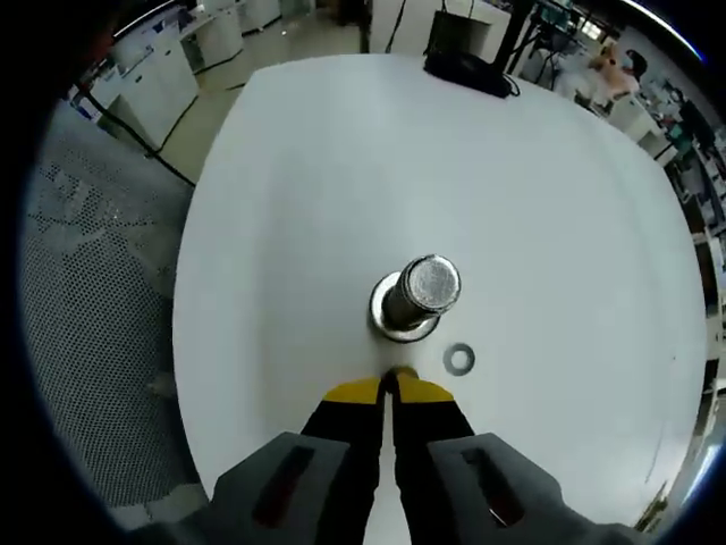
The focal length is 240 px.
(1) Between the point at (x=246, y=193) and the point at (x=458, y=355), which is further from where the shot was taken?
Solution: The point at (x=246, y=193).
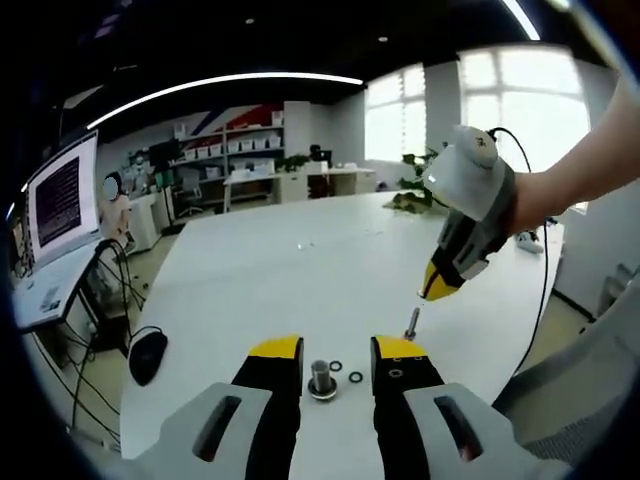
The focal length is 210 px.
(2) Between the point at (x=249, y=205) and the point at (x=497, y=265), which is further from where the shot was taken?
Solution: The point at (x=249, y=205).
